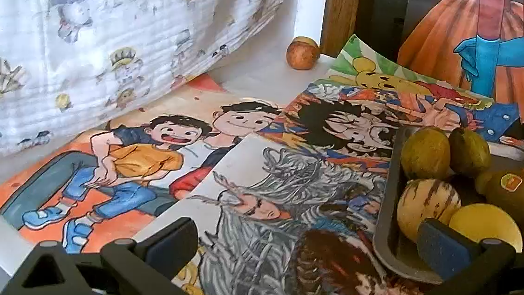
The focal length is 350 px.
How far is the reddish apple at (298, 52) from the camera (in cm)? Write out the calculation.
Actual span ≈ 6.9 cm
Endpoints: (287, 50), (319, 57)
Span in pixels = sqrt((319 - 287)^2 + (57 - 50)^2) = 33 px
Depth = focal length * actual span / span in pixels = 350 * 6.9 / 33 = 73.2 cm
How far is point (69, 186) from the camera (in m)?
0.243
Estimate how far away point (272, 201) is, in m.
0.291
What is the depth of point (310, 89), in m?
0.599
